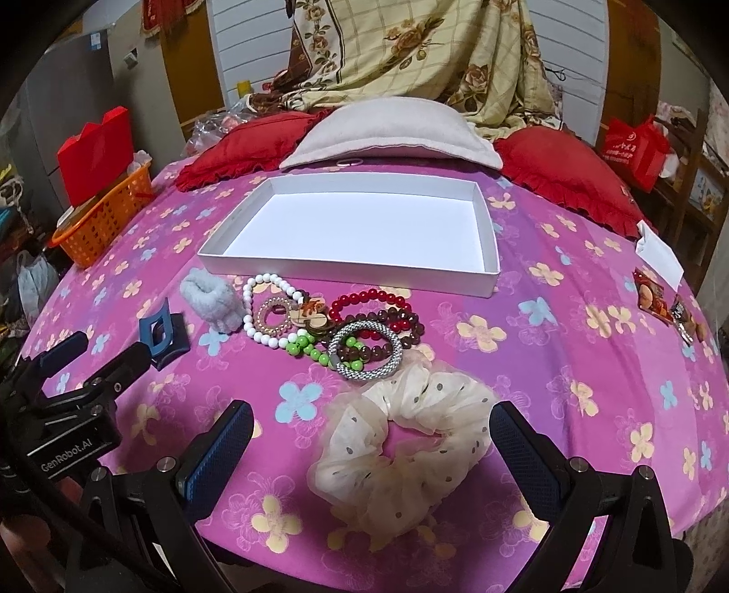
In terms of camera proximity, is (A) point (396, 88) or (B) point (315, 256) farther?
(A) point (396, 88)

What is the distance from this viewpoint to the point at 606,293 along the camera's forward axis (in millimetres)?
255

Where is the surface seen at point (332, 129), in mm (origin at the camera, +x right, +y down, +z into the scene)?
(-64, -338, 496)

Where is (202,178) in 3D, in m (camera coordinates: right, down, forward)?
(-0.395, -0.301, 0.569)

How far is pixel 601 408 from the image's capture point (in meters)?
0.17

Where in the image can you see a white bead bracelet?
(249, 321)

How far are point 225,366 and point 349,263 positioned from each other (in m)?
0.15

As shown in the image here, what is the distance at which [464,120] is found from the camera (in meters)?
0.52

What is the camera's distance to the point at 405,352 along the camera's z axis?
20.8 centimetres

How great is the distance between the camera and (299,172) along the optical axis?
20.22 inches

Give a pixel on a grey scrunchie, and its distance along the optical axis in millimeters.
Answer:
[210, 302], 222 millimeters

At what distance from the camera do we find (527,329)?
23.2 cm

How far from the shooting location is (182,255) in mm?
367

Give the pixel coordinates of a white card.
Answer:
(659, 256)

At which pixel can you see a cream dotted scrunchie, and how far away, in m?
[406,450], 0.157 m

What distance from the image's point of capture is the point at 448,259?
0.30 metres

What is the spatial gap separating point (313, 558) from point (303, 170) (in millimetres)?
588

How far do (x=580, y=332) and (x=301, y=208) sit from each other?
0.40 metres

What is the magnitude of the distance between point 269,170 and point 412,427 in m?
0.58

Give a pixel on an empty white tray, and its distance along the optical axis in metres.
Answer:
(346, 275), 0.273 metres

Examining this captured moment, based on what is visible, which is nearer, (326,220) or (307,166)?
(326,220)

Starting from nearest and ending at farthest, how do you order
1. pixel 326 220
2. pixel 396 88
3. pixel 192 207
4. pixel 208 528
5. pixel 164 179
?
1. pixel 208 528
2. pixel 326 220
3. pixel 192 207
4. pixel 164 179
5. pixel 396 88
